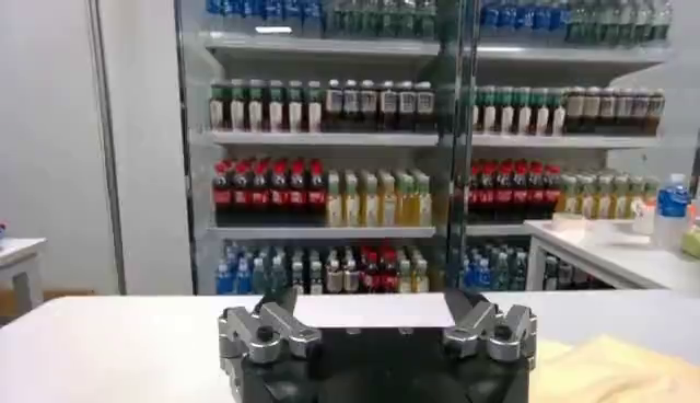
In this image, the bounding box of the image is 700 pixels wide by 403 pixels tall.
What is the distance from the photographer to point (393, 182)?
1.428 metres

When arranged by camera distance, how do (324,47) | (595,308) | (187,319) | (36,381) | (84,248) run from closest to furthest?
(36,381), (187,319), (595,308), (324,47), (84,248)

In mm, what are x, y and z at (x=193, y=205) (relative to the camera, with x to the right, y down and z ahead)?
(-557, -3, 1270)

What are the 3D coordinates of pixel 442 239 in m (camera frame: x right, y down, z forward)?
(0.352, 0.128, 1.394)

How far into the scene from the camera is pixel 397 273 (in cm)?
147.8

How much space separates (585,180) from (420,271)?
788 mm

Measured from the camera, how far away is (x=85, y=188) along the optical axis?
6.200 feet

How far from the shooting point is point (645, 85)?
5.643 feet

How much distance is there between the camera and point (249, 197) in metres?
1.365

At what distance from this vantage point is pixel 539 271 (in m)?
1.291

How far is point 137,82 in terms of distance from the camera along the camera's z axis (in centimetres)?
182.1

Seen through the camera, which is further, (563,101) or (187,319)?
(563,101)

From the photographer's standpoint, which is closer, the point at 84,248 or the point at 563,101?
the point at 563,101

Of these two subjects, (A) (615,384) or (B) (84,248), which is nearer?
(A) (615,384)

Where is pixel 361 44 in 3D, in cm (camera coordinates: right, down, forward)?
(3.9, -60.1, 134.1)

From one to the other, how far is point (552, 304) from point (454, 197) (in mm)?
724

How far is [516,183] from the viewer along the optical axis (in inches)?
57.76

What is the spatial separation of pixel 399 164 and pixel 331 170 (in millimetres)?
330

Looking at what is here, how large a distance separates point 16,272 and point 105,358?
68.7 centimetres

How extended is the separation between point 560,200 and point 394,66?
2.977 feet

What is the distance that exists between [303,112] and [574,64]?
1161mm

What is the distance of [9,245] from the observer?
929 mm

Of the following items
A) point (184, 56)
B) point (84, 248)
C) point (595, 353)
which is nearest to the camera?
point (595, 353)
